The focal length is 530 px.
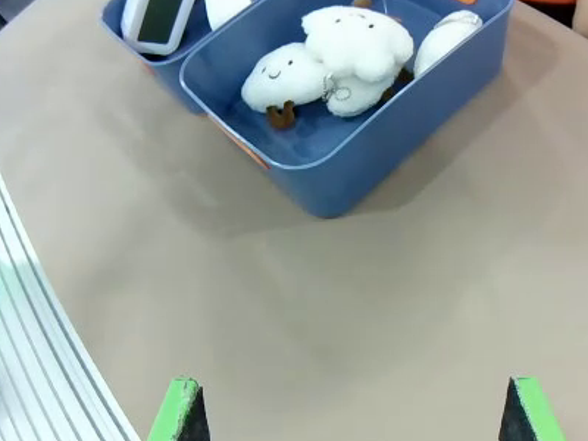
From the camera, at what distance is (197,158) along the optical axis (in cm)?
55.7

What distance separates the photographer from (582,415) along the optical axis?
0.338 m

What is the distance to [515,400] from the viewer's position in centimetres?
11.6

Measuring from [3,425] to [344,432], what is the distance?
1.786 feet

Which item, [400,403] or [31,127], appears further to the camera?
[31,127]

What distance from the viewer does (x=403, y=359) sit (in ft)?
1.311

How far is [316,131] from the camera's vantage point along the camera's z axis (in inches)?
20.55

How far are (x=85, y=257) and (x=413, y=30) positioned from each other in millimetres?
429

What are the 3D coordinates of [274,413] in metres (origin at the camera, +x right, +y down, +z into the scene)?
(-0.017, 0.154, 0.408)

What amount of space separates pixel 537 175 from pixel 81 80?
0.593 m

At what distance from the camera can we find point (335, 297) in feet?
1.445

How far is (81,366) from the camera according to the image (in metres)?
0.652

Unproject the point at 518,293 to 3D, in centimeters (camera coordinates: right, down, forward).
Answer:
(17.8, 5.6, 39.7)

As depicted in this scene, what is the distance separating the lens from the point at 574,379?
13.85 inches

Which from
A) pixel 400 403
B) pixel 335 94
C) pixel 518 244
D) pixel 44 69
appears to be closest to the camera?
pixel 400 403

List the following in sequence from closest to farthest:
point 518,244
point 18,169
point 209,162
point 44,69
point 518,244 < point 209,162 < point 18,169 < point 44,69

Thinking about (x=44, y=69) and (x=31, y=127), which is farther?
(x=44, y=69)

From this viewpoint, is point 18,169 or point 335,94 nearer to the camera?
point 335,94

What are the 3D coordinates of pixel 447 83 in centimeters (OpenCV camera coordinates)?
(13.0, -11.9, 43.6)

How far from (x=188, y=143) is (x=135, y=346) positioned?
0.736 feet

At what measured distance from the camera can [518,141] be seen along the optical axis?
460mm

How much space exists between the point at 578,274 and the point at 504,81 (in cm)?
21.3

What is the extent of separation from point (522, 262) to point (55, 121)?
59.8cm
